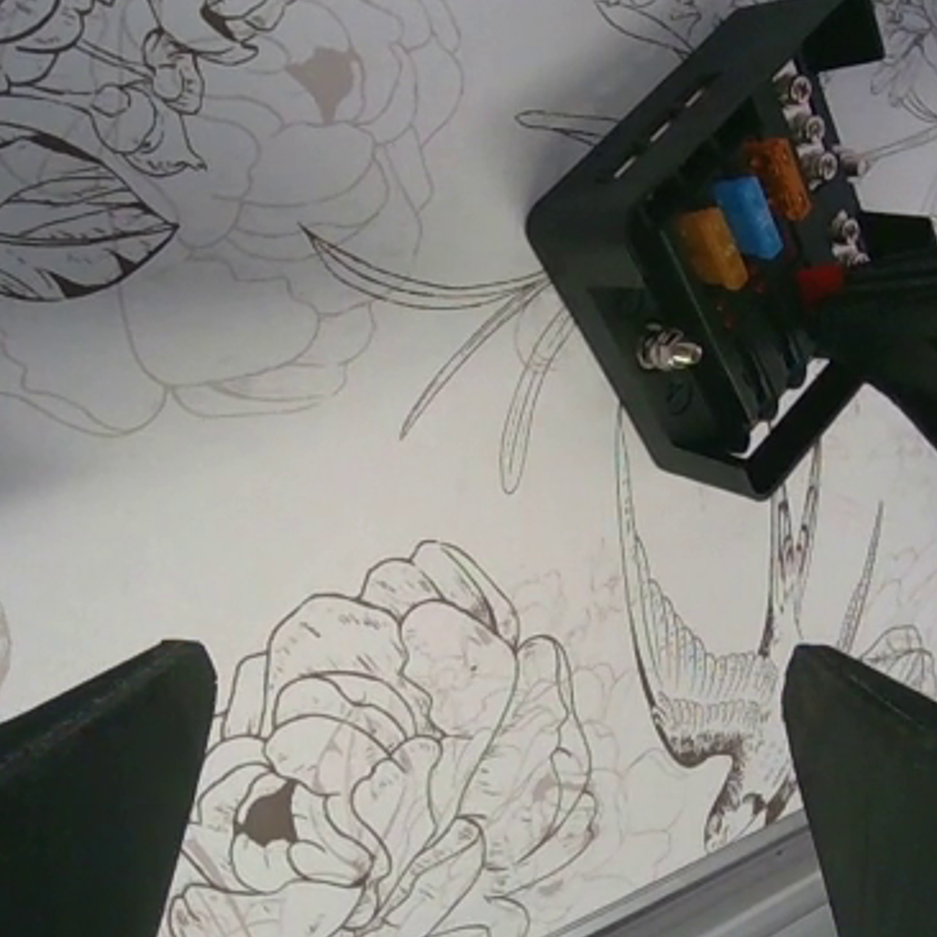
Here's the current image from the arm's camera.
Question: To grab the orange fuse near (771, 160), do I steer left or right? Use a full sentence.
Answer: Compared with the jaws, the orange fuse near (771, 160) is off to the right.

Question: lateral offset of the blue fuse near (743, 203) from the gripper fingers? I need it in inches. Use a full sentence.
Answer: The arm's lateral step to align the jaws with the blue fuse near (743, 203) is 2.3 in to the right.

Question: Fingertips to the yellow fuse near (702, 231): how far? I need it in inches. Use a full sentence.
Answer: The separation between the fingertips and the yellow fuse near (702, 231) measures 4.6 in.

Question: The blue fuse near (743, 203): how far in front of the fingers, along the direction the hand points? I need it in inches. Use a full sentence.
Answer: Moving straight along its axis, the tool tip reaches the level of the blue fuse near (743, 203) after 4.4 in.

